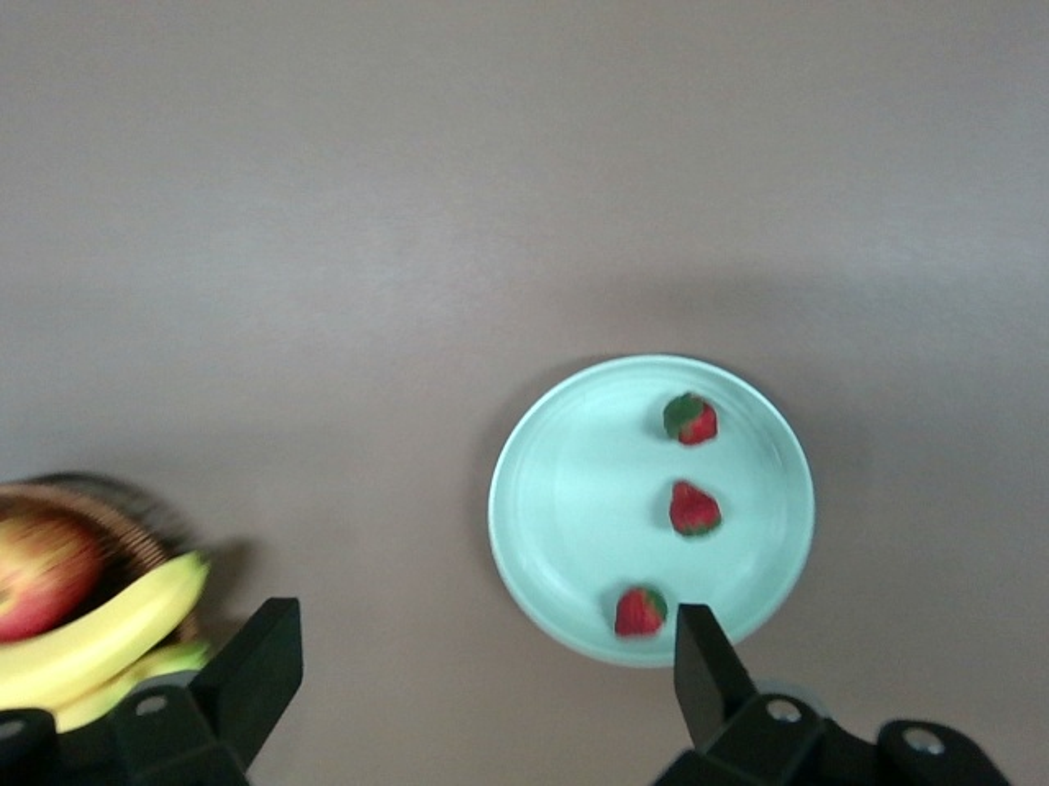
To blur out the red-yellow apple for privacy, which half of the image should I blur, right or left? Left
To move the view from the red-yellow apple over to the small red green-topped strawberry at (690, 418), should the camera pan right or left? Right
